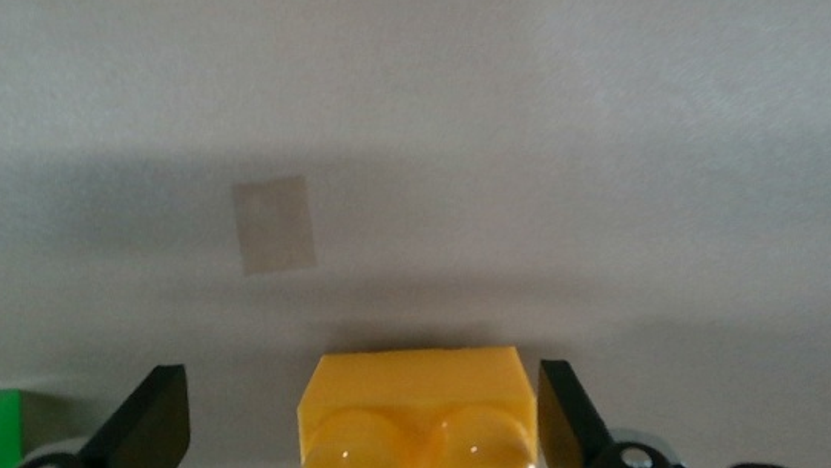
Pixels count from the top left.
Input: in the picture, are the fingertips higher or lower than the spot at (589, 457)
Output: Higher.
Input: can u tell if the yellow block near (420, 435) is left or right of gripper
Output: Right.
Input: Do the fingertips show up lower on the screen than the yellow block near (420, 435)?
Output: No.
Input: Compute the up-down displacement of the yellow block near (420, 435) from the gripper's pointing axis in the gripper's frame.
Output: 12 millimetres down.
